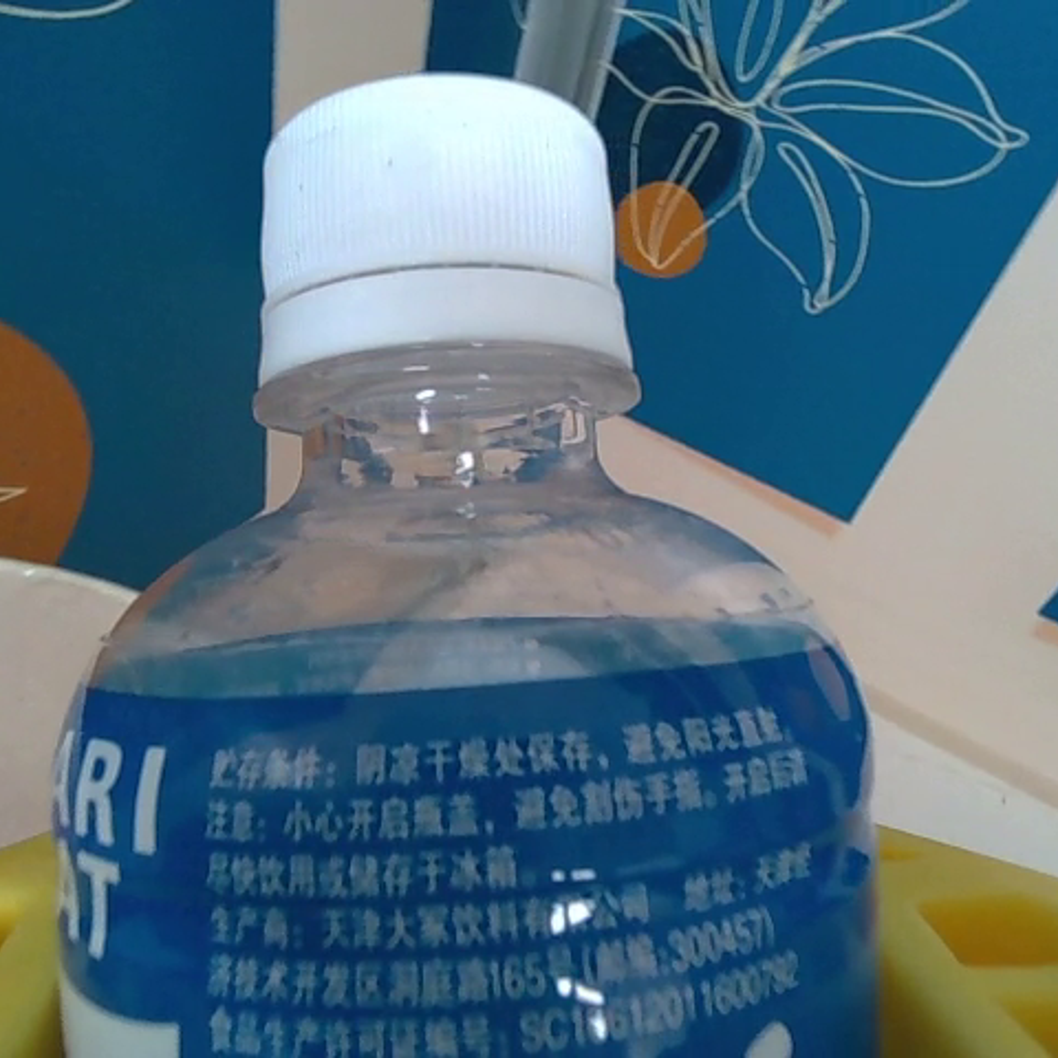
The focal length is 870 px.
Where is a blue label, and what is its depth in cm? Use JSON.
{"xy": [609, 865], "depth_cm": 4.9}
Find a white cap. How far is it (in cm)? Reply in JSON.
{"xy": [437, 203], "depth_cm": 7.5}
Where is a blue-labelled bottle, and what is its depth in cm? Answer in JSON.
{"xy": [470, 759], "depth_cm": 5.1}
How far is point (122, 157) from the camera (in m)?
0.291
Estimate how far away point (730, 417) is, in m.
0.581
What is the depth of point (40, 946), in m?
0.064
